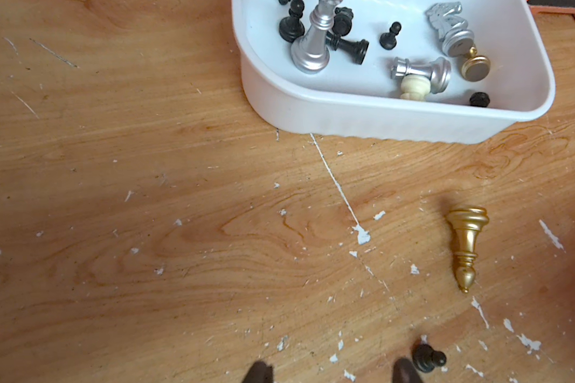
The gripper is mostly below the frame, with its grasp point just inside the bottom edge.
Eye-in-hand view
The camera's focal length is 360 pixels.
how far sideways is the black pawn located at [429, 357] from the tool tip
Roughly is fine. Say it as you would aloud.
Six centimetres to the right.
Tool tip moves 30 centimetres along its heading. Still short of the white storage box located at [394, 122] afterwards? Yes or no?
No.
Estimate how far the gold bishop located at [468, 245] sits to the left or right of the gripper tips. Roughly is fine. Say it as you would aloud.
Ten centimetres to the right.
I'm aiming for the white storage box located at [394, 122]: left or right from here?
Right.
